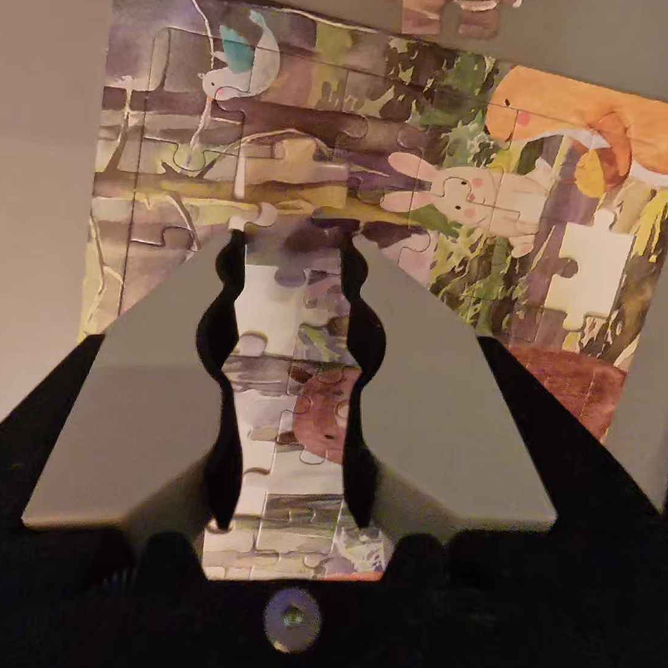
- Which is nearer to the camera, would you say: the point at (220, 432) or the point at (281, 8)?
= point at (220, 432)
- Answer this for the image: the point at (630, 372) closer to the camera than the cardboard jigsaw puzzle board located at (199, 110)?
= Nope.
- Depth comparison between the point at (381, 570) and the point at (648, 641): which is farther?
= point at (381, 570)
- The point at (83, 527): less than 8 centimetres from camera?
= Yep.
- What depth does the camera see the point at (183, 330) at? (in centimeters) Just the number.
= 9.4
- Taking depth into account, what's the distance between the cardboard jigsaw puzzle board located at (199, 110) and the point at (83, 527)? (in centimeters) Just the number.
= 13.1
